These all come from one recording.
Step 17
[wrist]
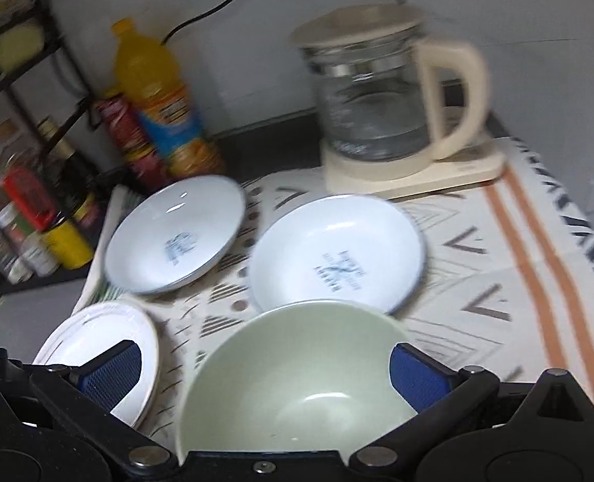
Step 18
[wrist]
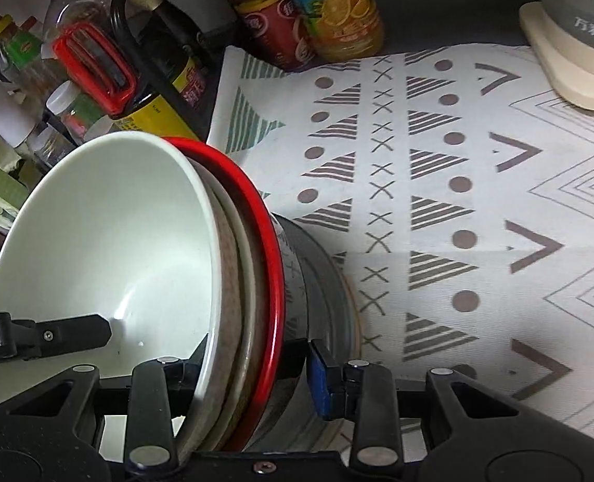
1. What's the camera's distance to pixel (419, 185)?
11.3 inches
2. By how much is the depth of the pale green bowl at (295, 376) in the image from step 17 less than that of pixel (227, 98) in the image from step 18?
3.1 inches
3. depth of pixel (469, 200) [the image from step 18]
10.4 inches
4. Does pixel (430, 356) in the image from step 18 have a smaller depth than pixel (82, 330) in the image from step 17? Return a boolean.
true
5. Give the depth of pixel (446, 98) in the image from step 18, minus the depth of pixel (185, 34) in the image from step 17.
-6.5 inches
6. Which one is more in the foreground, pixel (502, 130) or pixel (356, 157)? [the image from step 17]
pixel (356, 157)
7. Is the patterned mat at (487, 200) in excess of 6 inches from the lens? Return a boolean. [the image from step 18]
true
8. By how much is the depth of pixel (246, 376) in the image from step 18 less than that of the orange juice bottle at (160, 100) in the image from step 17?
14.2 inches
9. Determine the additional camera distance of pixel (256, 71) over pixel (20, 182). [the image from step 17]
4.6 inches
